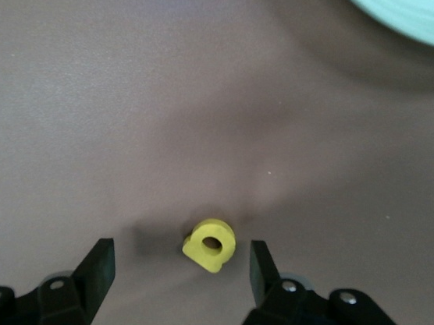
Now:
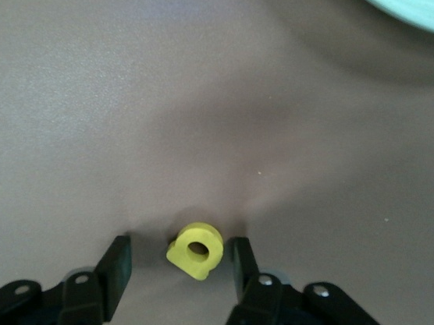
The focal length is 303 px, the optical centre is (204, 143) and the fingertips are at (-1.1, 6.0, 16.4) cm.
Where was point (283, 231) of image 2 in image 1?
[291, 227]
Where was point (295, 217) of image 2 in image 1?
[302, 214]
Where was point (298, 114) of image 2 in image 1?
[306, 118]
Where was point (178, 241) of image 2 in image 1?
[193, 236]
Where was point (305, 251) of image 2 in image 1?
[312, 246]
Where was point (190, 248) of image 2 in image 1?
[205, 242]
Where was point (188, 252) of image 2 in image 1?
[203, 246]
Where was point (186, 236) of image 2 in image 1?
[200, 231]
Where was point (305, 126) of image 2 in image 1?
[312, 129]
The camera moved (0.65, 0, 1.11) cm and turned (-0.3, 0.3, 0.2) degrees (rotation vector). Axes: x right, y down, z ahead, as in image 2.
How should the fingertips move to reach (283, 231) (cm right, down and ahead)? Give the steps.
In image 1: (291, 227)
Lens distortion: small
Without the rotation = (291, 227) rotated by (0.3, -0.3, -0.2) degrees = (289, 225)
Parallax in x = 289 - 283 = 6 px, too small to triangulate
Depth by eye ≈ 15.4 cm
Right of the camera = (x - centre x) * depth / focal length = (283 - 204) * 15.4 / 303 = 4.0 cm
Down from the camera = (y - centre y) * depth / focal length = (231 - 143) * 15.4 / 303 = 4.5 cm
Offset = (right, down, depth) - fingertips = (4.0, 4.5, 15.4) - (-1.1, 6.0, 16.4) = (5.1, -1.5, -1.0) cm
Would closing now pinch that exact spot? no
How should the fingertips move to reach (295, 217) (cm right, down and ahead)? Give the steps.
In image 1: (302, 214)
Lens distortion: small
Without the rotation = (302, 214) rotated by (0.3, -0.3, -0.2) degrees = (300, 212)
Parallax in x = 300 - 295 = 5 px, too small to triangulate
Depth by eye ≈ 15.3 cm
Right of the camera = (x - centre x) * depth / focal length = (295 - 204) * 15.3 / 303 = 4.6 cm
Down from the camera = (y - centre y) * depth / focal length = (217 - 143) * 15.3 / 303 = 3.7 cm
Offset = (right, down, depth) - fingertips = (4.6, 3.7, 15.3) - (-1.1, 6.0, 16.4) = (5.7, -2.3, -1.1) cm
Would closing now pinch that exact spot? no
